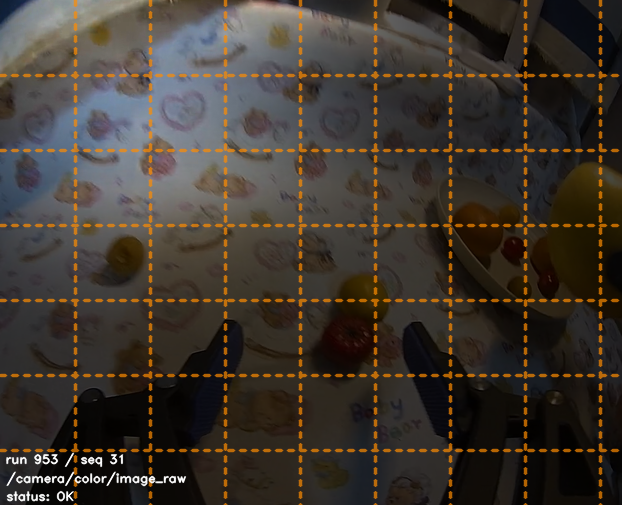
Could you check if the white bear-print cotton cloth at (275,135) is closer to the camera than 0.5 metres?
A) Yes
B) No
A
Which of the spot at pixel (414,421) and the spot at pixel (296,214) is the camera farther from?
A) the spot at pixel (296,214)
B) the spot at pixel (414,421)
A
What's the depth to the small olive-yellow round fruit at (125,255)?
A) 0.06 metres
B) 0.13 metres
B
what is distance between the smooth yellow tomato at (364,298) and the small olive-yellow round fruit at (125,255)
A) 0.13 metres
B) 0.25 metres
A
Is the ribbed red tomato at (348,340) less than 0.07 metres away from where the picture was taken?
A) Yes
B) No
B
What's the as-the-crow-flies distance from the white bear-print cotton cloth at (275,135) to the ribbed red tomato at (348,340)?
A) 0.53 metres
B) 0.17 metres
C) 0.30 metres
B
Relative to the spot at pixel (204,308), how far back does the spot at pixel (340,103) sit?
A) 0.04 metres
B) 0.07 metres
B
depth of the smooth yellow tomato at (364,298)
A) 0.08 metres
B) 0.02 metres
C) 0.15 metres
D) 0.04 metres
C
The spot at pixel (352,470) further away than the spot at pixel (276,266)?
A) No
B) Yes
A
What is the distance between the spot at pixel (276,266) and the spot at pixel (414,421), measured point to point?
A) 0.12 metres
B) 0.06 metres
A
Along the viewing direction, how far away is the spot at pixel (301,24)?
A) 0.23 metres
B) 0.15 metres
B
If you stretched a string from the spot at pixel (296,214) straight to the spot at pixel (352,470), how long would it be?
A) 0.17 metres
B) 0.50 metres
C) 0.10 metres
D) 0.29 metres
A
